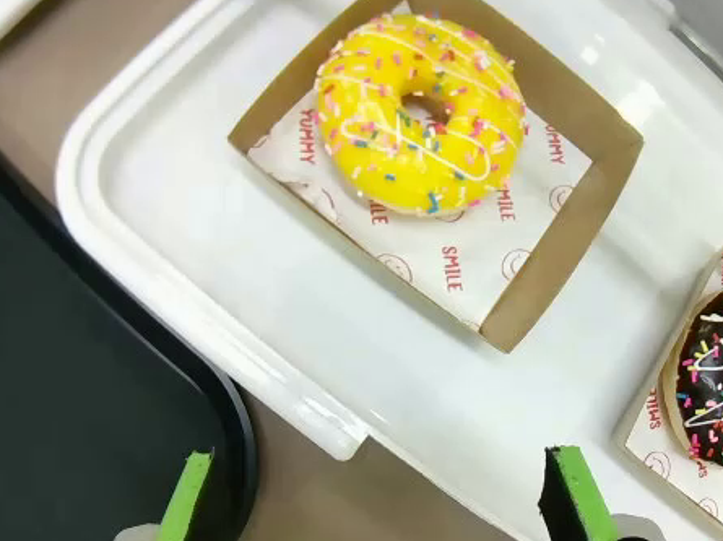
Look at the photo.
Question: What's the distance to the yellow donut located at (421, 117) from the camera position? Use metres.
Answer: Around 0.250 m.

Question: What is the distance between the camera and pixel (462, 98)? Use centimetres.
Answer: Its depth is about 24.1 cm.

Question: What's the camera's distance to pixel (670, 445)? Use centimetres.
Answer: I'd estimate 24.7 cm.

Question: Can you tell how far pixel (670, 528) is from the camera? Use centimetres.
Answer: Maybe 24.8 cm.

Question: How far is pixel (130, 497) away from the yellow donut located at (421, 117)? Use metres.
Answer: Around 0.208 m, point to point.

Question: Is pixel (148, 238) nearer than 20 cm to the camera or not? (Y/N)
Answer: N.

